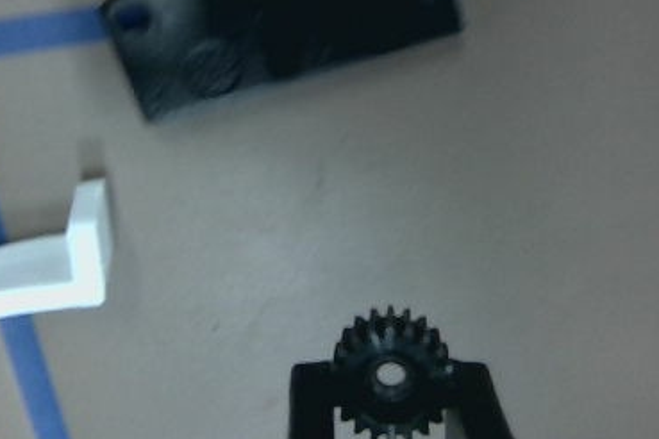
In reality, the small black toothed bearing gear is 2.0 centimeters wide.
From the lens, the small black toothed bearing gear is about 14.9 centimeters away.
